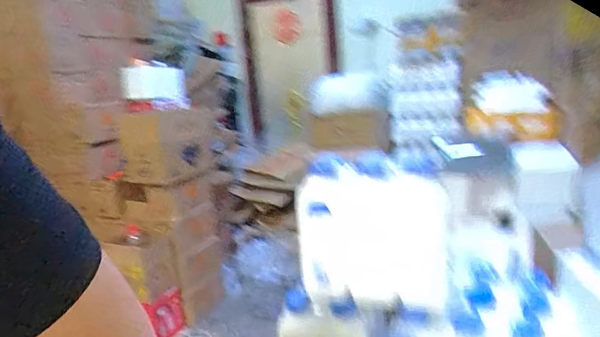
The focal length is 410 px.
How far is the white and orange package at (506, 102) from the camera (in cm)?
162.6
